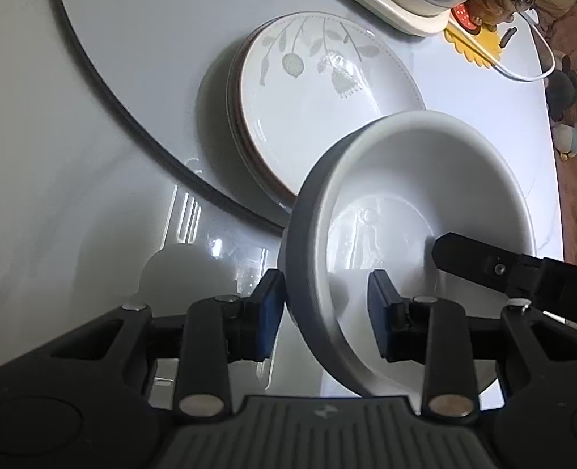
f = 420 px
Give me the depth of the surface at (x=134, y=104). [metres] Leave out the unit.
0.305
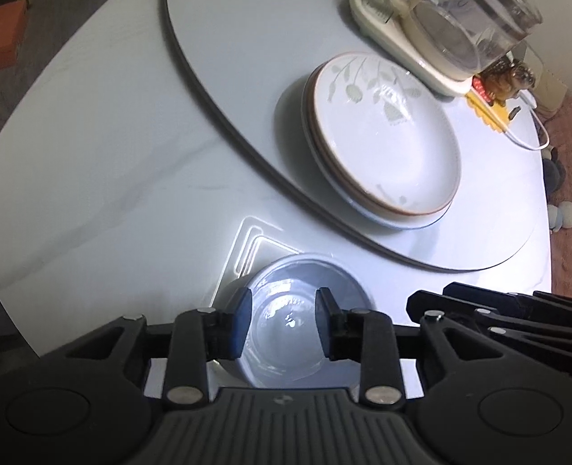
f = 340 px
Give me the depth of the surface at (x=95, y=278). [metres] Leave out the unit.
0.244
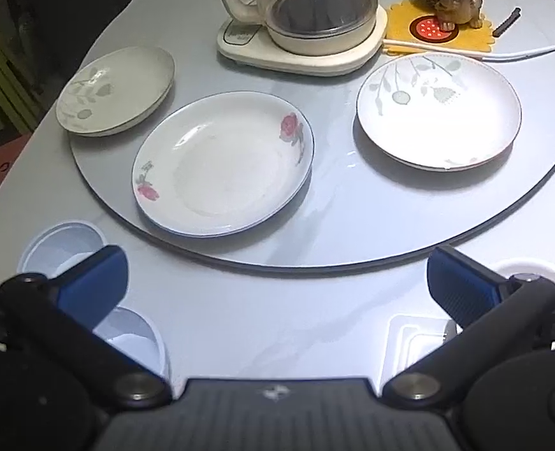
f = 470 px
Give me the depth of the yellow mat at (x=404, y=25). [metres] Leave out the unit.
0.622
